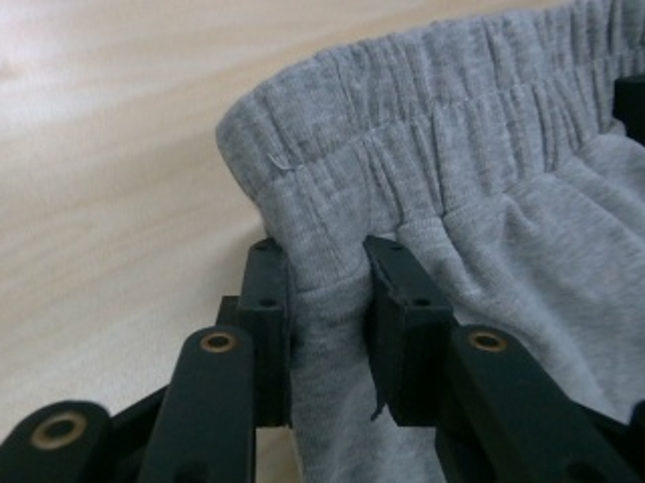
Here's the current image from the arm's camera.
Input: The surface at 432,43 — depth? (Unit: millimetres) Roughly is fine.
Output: ~101 mm.
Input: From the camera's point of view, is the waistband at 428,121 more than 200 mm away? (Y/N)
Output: N.
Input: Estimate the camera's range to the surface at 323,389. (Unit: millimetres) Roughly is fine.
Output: ~86 mm.
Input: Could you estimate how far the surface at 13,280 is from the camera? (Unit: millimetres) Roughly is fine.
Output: ~135 mm.
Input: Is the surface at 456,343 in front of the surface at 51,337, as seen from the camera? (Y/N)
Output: Y.
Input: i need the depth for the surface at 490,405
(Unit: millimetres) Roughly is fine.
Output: ~56 mm.
